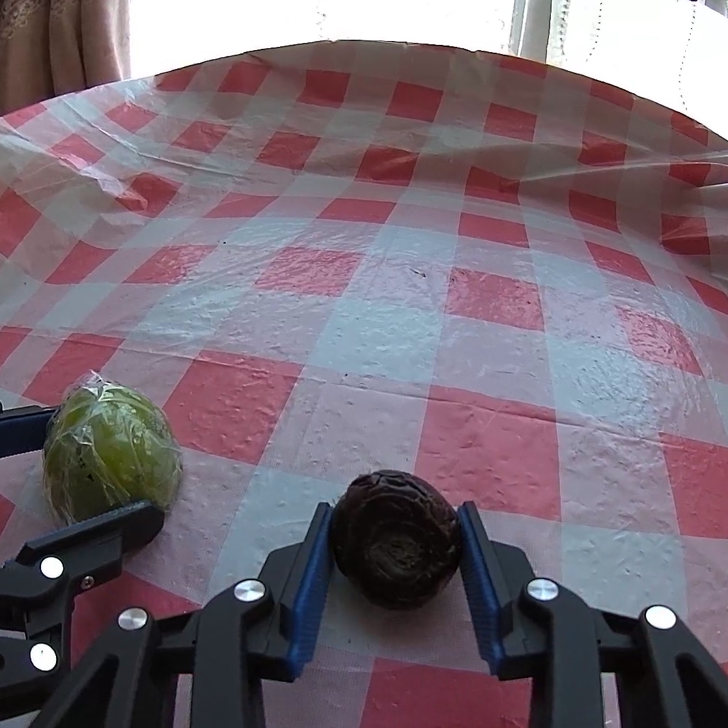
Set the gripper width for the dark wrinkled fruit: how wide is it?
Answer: about 0.038 m
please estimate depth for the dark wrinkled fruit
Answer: about 0.104 m
